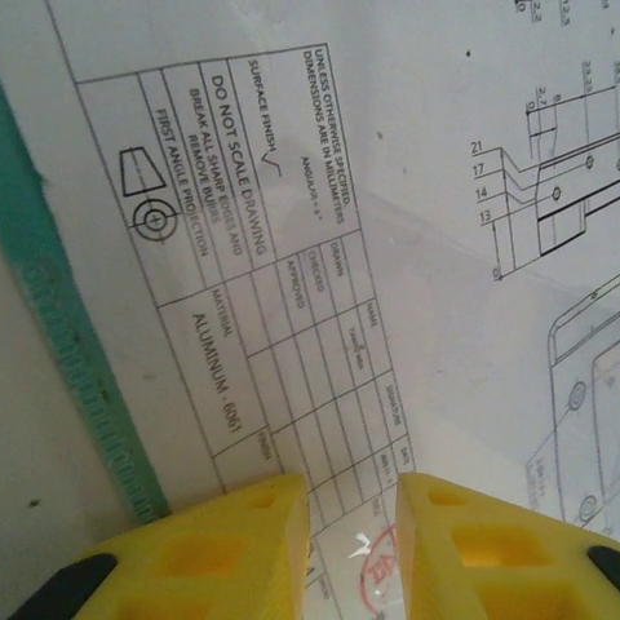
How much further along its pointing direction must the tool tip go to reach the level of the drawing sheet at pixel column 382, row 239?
2 centimetres.
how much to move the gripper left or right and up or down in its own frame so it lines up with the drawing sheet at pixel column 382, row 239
1 centimetre right / 4 centimetres up.
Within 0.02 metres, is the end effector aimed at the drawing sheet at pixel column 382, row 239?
Nope.
